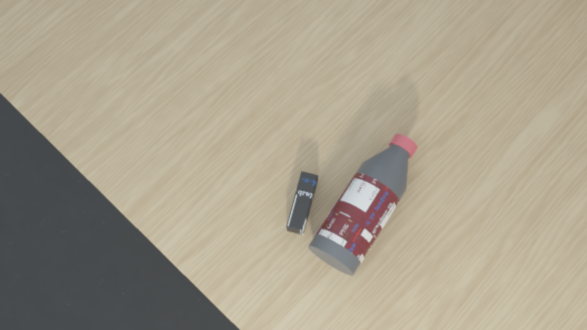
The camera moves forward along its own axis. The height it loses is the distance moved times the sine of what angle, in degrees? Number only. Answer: 72
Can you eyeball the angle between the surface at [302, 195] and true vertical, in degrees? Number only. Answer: 90
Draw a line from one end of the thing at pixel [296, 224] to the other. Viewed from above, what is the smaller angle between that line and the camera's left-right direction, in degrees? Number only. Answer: 75
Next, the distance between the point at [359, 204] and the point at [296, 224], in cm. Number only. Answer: 8
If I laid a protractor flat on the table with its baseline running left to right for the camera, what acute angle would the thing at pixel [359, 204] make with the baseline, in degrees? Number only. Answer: 57
